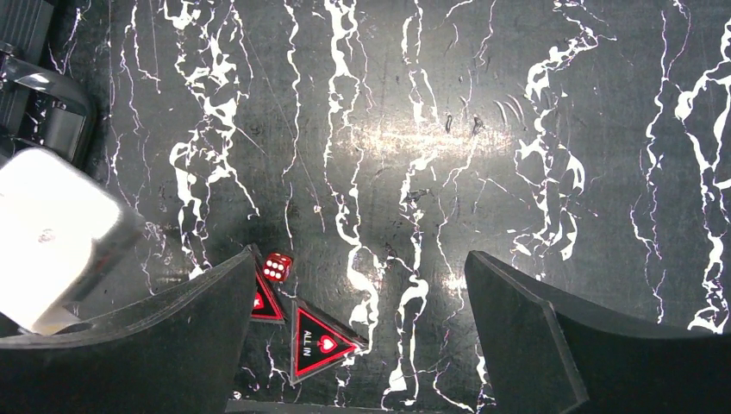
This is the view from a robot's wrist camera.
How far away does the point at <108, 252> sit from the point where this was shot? 0.126 metres.
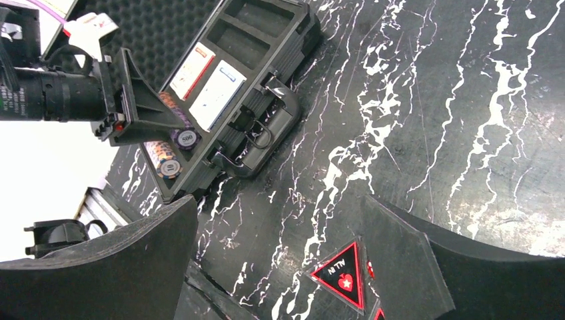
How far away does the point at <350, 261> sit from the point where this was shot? 0.275 metres.
